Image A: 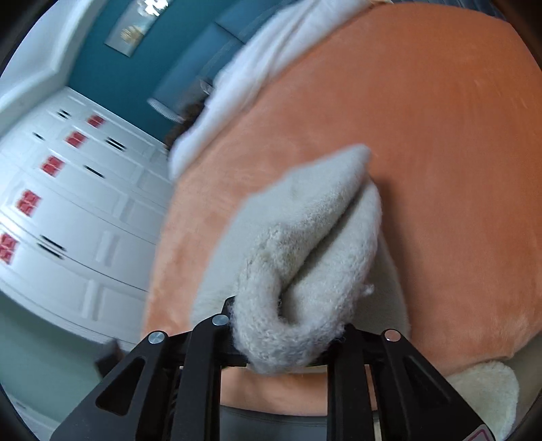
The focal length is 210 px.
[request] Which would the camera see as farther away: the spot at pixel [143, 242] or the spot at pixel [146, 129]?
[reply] The more distant is the spot at pixel [146, 129].
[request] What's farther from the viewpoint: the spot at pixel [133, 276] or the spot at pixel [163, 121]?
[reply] The spot at pixel [163, 121], it's more distant.
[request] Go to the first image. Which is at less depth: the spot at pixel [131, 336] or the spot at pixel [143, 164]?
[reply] Should be the spot at pixel [131, 336].
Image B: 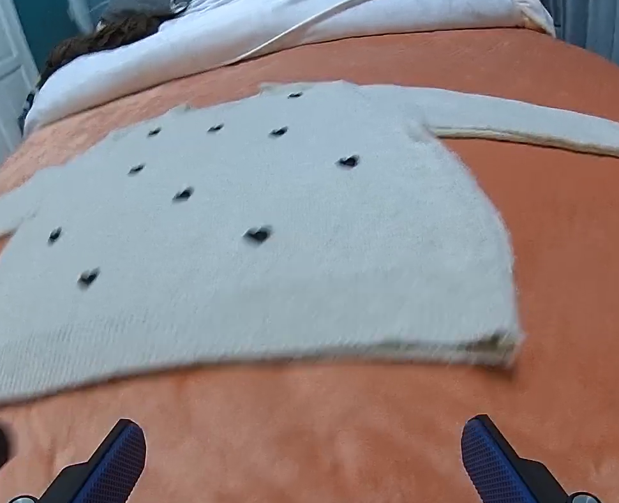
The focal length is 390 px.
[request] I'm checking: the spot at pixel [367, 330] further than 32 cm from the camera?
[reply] No.
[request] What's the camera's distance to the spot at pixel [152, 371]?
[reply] That's 24 cm.
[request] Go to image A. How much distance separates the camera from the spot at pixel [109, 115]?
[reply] The spot at pixel [109, 115] sits about 157 cm away.
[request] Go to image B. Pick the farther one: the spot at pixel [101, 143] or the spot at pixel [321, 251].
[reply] The spot at pixel [101, 143] is the more distant one.
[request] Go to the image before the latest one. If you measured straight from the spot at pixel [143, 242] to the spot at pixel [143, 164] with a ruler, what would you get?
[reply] 86 cm
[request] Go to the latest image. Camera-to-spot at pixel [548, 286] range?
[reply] I'd say 25 cm.
